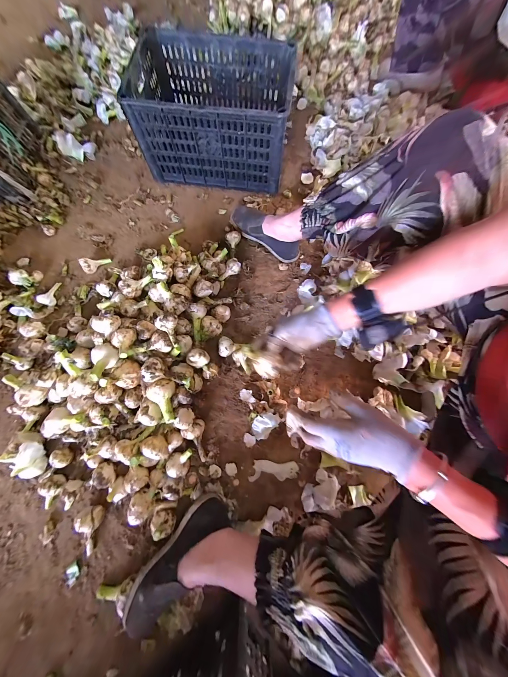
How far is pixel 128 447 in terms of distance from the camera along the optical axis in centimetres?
48.8

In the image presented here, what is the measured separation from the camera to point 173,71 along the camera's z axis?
0.66 metres

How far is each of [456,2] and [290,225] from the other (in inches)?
27.69

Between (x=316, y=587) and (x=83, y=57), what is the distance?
1555mm

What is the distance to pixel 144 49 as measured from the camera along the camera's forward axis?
60.1 cm

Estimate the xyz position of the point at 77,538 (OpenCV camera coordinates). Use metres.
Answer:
(-0.401, 0.455, 0.506)

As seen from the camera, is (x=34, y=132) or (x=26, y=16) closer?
(x=34, y=132)

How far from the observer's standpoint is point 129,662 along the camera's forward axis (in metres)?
0.46

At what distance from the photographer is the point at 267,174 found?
0.72 metres

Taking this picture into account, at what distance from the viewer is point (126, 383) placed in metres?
0.49

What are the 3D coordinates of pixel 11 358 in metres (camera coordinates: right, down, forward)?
(-0.609, 0.050, 0.560)

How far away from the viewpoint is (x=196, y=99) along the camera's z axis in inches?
29.10

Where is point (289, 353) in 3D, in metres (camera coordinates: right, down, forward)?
(0.072, 0.031, 0.456)

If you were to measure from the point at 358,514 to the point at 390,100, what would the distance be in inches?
48.05

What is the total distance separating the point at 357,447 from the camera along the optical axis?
29.5 cm

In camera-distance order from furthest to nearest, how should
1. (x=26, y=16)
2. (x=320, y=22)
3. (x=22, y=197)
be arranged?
(x=26, y=16)
(x=320, y=22)
(x=22, y=197)

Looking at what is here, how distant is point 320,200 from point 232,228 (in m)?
0.33

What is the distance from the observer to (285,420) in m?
0.35

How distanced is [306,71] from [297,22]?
120 mm

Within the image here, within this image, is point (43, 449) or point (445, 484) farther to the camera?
point (43, 449)

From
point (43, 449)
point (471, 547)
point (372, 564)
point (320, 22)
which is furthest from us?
point (320, 22)

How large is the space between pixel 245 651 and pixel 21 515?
1.810ft
